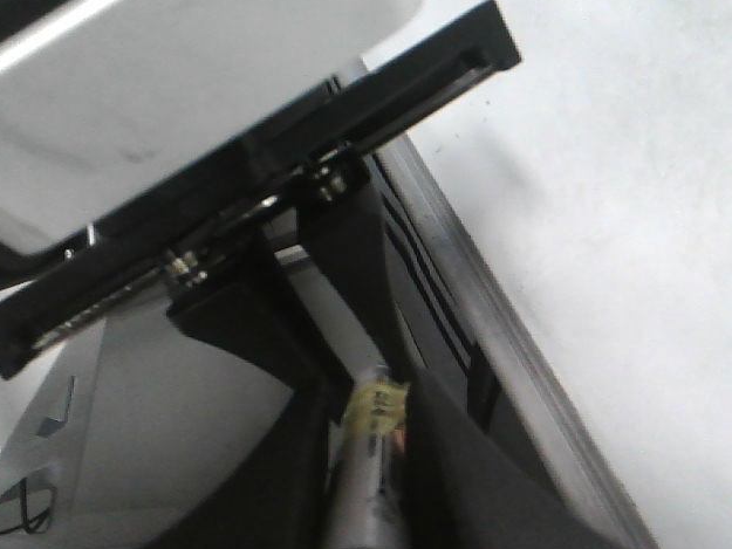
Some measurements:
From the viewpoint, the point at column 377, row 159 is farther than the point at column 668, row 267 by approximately 11.1 cm.
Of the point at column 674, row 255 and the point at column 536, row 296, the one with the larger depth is the point at column 536, row 296.
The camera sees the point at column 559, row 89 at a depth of 22.0 cm.
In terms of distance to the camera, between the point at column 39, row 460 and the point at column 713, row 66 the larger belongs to the point at column 39, row 460.
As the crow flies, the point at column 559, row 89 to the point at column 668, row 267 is 8.2 cm.
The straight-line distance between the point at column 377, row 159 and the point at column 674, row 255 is 15.4 cm.
